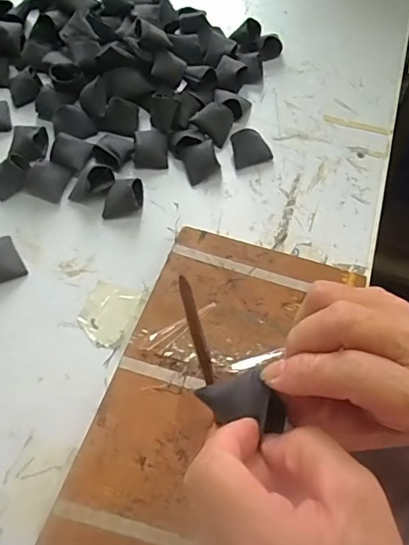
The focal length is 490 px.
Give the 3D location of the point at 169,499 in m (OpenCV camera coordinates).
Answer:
(-0.021, 0.154, 0.362)

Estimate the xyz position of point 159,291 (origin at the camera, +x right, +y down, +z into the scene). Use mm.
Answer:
(-38, 15, 439)

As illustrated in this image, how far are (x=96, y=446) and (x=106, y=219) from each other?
205 mm

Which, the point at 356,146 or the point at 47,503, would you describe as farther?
the point at 356,146

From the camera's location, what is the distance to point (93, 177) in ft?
1.636

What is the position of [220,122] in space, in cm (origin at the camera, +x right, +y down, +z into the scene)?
(1.7, -16.3, 51.3)

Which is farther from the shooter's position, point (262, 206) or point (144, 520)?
point (262, 206)

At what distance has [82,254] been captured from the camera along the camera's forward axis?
1.539 feet

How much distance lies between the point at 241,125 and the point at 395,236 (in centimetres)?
68.1

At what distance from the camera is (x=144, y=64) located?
0.533 m

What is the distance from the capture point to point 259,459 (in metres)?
0.218

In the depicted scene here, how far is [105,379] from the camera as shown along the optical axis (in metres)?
0.413

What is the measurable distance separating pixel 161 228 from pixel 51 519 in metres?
0.243

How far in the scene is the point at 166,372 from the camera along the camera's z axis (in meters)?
0.402

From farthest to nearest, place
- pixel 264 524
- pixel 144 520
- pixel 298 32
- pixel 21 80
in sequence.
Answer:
pixel 298 32 > pixel 21 80 > pixel 144 520 > pixel 264 524

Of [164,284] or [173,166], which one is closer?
[164,284]

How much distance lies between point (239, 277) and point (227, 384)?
21.8 centimetres

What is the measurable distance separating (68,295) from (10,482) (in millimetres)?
144

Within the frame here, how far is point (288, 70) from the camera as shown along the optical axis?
58.4 cm

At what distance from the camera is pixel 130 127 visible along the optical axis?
525 millimetres

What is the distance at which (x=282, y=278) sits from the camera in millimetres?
435

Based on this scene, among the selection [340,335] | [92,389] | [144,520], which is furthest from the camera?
[92,389]

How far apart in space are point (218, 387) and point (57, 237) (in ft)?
1.005
